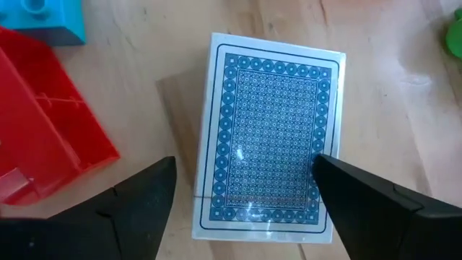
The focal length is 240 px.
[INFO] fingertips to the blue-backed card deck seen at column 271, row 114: 27 millimeters
